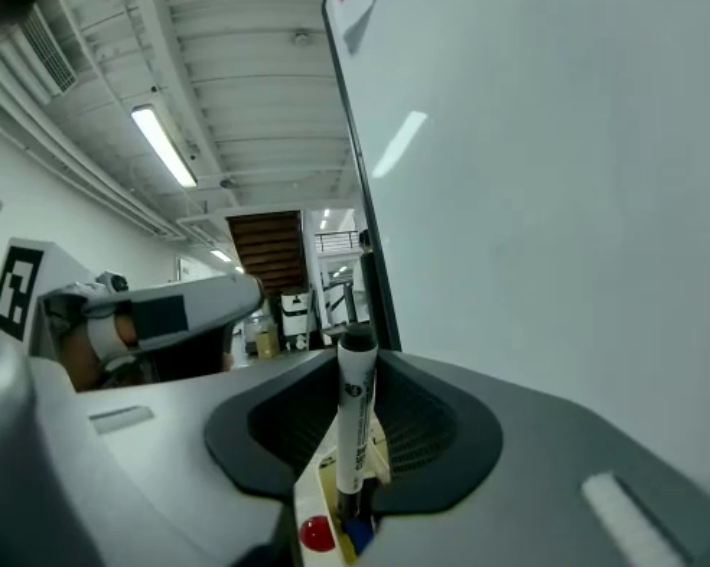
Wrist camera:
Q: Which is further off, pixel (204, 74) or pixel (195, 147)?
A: pixel (195, 147)
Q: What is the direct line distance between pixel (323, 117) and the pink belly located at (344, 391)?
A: pink belly not visible
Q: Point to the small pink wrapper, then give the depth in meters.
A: not in frame
